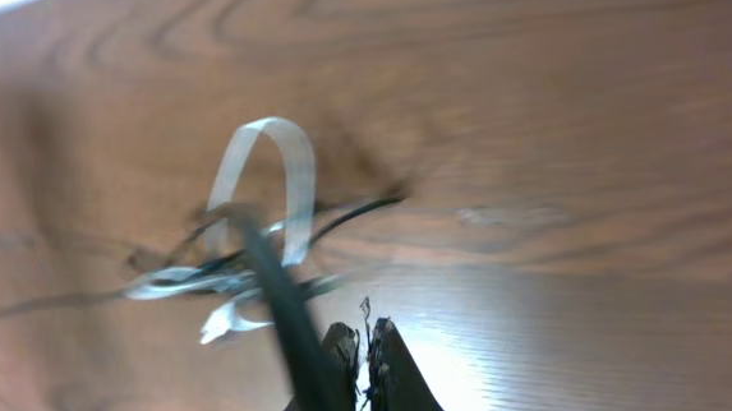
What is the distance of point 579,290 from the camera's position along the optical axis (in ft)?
1.057

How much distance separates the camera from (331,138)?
396mm

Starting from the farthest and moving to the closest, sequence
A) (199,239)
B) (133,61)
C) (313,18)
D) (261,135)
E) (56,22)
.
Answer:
(56,22) > (133,61) > (199,239) > (261,135) > (313,18)

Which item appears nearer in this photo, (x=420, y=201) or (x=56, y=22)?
(x=420, y=201)

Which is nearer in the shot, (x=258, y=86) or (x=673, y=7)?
(x=673, y=7)

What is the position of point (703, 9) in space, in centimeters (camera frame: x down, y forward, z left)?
(-13.4, 29.0, -23.1)

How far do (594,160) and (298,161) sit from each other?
0.846ft

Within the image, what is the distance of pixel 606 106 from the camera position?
1.025 ft

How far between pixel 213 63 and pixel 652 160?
41.6 cm

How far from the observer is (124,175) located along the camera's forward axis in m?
0.502

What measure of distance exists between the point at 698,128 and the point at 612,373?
188mm

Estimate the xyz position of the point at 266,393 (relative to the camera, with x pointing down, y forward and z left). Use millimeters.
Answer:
(201, 434, 106)

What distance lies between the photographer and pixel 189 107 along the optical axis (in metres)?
0.460

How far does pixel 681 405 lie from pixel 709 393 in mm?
19

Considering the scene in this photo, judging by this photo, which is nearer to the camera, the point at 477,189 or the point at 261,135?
the point at 477,189

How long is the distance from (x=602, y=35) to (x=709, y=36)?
0.212 feet

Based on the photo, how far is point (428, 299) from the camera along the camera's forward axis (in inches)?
14.42

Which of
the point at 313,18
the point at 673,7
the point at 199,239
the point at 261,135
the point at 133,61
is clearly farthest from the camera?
the point at 133,61

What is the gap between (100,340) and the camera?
20.84 inches

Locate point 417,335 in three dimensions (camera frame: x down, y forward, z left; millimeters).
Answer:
(116, 371, -46)

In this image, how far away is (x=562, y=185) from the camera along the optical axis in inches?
12.78

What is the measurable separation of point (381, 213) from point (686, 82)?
0.806 ft

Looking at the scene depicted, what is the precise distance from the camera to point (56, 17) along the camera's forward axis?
0.540 metres
